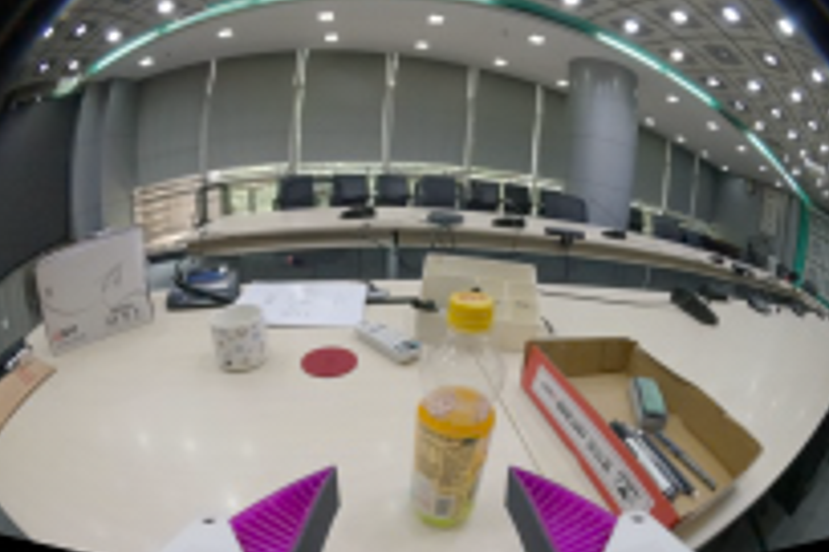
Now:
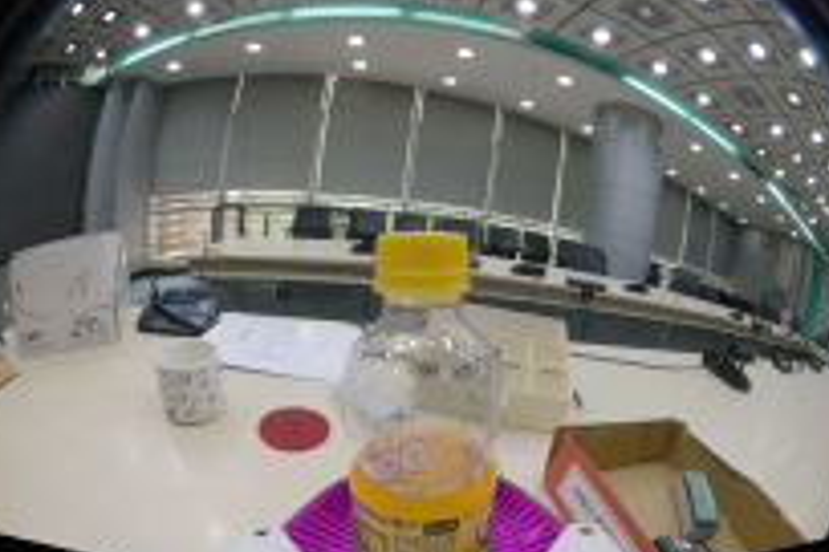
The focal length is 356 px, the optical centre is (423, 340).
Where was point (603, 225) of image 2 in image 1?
[582, 174]
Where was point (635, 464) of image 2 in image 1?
[597, 374]
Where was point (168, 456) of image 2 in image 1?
[233, 395]
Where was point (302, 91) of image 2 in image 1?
[275, 68]
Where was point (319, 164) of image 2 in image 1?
[298, 136]
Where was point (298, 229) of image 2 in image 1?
[285, 201]
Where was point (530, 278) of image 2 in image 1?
[510, 229]
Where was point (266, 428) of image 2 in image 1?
[307, 364]
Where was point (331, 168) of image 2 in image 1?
[309, 139]
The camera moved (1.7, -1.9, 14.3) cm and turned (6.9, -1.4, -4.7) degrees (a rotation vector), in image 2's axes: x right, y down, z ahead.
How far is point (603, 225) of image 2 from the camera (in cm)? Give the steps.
Same point in image 1: (582, 174)
Lens distortion: too large to triangulate
Depth ≈ 390.1 cm
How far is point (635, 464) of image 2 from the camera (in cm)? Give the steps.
Same point in image 1: (597, 374)
Lens distortion: too large to triangulate
Depth ≈ 39.3 cm
